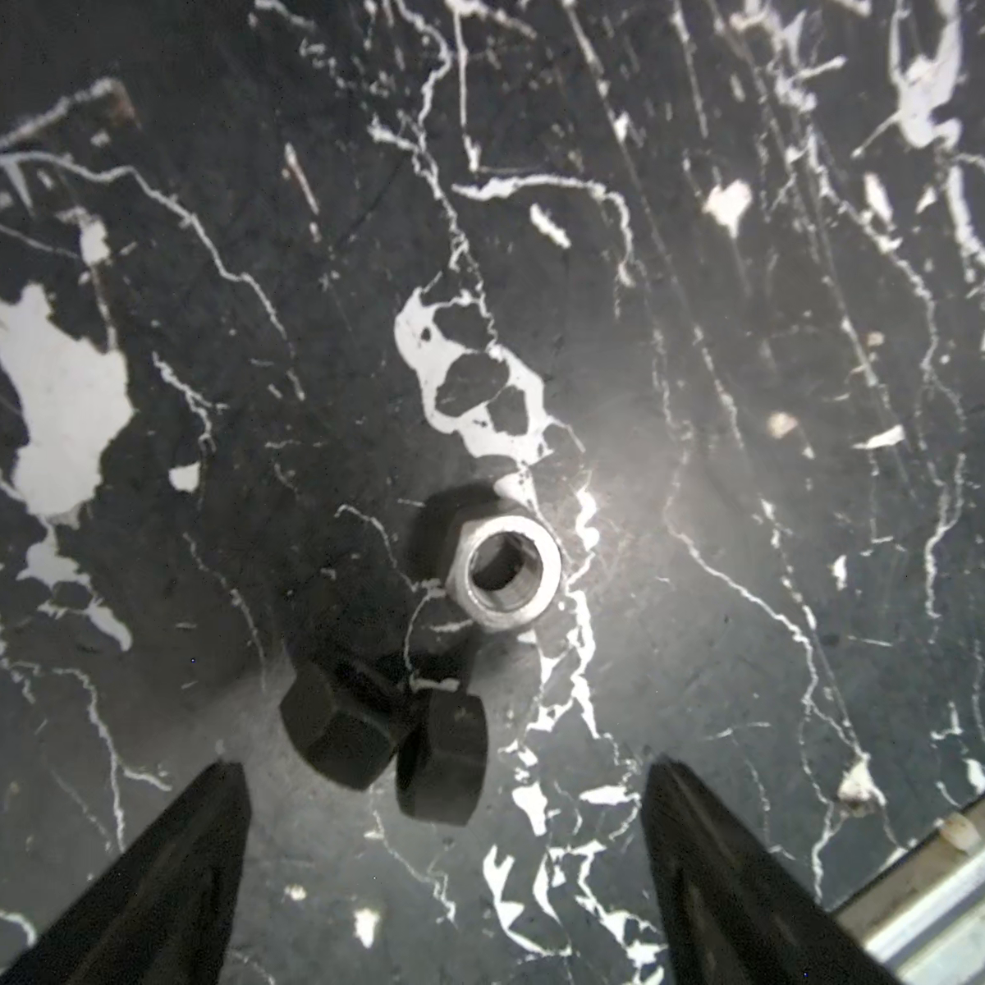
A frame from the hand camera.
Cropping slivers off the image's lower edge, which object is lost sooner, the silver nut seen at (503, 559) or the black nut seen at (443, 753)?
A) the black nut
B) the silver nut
A
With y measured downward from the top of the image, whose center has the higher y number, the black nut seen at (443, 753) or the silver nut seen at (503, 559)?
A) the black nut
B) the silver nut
A
